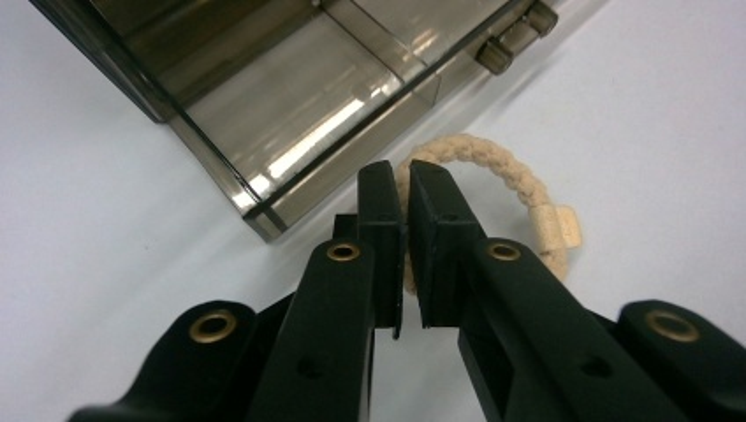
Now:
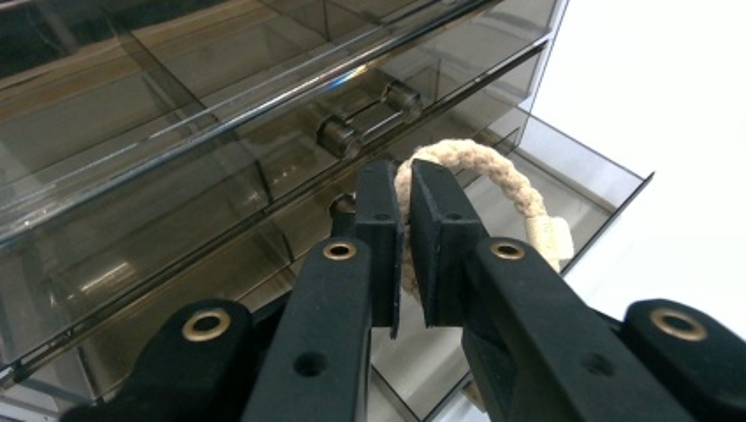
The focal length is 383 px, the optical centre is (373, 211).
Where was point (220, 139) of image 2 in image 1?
moved
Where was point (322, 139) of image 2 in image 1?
moved
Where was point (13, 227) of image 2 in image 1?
out of view
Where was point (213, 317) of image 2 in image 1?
on the gripper
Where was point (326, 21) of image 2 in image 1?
out of view
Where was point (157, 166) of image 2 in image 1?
moved
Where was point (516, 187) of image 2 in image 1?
moved
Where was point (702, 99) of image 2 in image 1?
out of view
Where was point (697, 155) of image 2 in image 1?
out of view
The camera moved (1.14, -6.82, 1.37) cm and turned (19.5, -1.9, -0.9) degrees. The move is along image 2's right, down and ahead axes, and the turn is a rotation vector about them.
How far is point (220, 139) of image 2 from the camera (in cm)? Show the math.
Same point in image 1: it moved, so can't triangulate
Estimated depth ~ 9.1 cm
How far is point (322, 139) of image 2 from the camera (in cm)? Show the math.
Same point in image 1: it moved, so can't triangulate
Estimated depth ~ 11.1 cm
